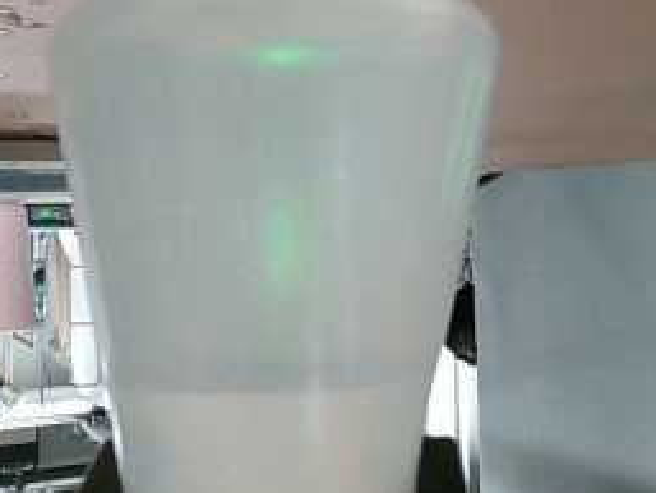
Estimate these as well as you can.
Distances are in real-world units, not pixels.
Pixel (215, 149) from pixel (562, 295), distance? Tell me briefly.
Straight line: 195.2 cm.
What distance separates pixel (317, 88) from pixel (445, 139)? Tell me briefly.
Roughly 2.0 cm in a straight line.
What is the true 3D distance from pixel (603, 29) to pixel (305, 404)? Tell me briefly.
It's about 21.7 cm.
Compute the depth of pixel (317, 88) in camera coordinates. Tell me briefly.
The depth is 11.0 cm.
